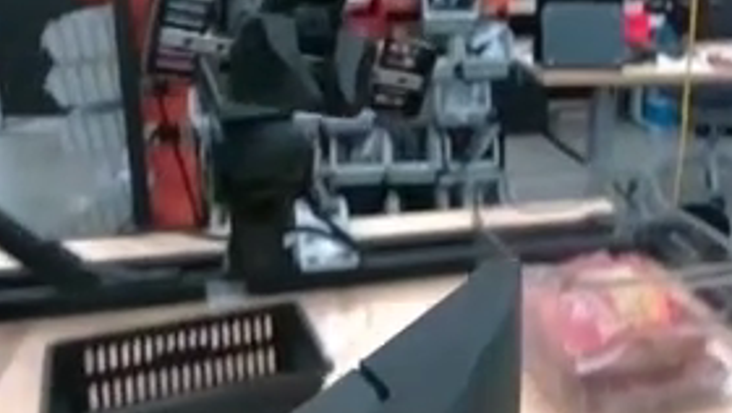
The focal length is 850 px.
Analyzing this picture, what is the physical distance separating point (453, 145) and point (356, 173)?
1.052ft

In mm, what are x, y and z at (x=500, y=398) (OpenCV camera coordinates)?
(14, 20, 87)

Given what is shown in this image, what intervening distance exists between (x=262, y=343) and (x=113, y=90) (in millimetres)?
2480

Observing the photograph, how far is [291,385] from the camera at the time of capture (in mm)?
530

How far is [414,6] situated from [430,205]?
1.944 ft

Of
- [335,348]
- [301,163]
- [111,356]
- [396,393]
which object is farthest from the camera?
[301,163]

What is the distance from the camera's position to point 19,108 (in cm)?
461.3

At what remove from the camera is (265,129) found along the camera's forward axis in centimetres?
72.5

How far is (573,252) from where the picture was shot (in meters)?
0.798

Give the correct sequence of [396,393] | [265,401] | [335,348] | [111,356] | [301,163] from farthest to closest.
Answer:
[301,163] → [335,348] → [111,356] → [265,401] → [396,393]

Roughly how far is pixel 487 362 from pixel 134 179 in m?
2.896

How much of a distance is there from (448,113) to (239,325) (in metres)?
1.949

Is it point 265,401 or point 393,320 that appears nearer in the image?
point 265,401

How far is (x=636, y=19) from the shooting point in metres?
2.586

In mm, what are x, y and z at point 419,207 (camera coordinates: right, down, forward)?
(169, 3, 2563)

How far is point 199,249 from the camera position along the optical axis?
0.852 meters

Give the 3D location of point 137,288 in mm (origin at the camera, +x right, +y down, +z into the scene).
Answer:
(-181, 66, 757)

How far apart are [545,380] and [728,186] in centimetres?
342.7

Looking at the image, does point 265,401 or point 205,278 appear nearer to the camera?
point 265,401

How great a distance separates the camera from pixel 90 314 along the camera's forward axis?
2.493 feet

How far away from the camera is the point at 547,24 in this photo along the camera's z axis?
240.7 centimetres

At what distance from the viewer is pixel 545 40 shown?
2421mm

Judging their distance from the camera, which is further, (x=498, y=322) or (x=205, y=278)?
(x=205, y=278)
